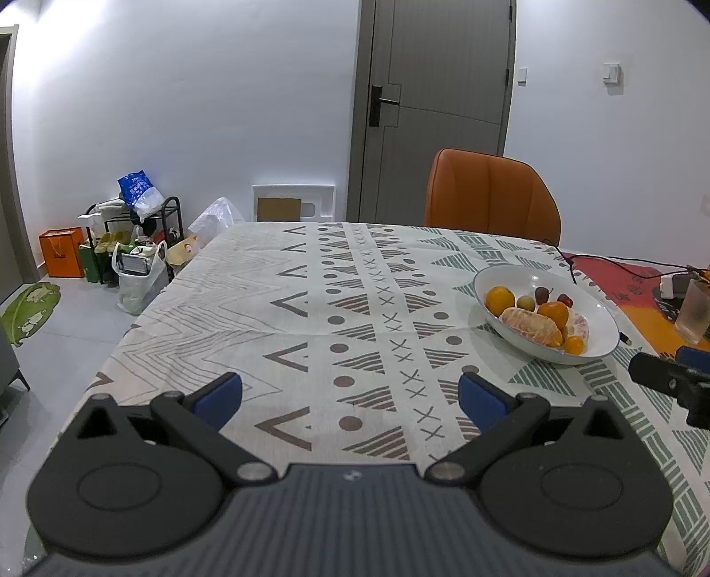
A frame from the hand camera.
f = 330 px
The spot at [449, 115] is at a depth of 1.61 m.
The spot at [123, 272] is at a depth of 1.49 m.
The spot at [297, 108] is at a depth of 1.56 m.
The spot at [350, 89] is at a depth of 1.53 m.
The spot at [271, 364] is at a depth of 0.31 m.
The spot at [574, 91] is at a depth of 0.99 m.
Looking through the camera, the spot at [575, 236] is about 1.17 m away.
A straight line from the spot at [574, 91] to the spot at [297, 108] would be 1.40 m long.
